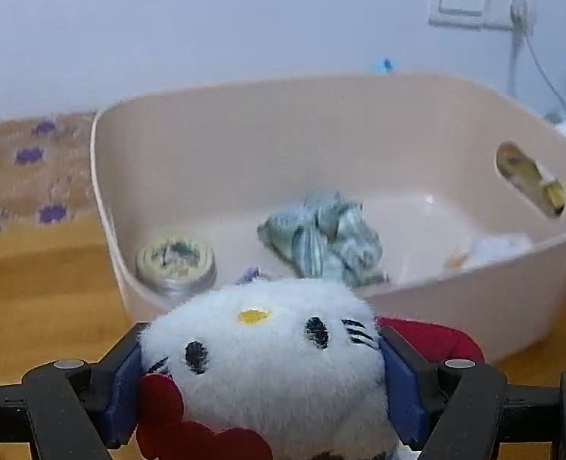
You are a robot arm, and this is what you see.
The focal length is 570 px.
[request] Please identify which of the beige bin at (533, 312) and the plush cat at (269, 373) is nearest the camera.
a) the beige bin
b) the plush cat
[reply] b) the plush cat
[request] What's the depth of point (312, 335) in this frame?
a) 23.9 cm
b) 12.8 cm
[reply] b) 12.8 cm
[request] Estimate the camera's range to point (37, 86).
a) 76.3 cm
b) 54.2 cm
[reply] b) 54.2 cm
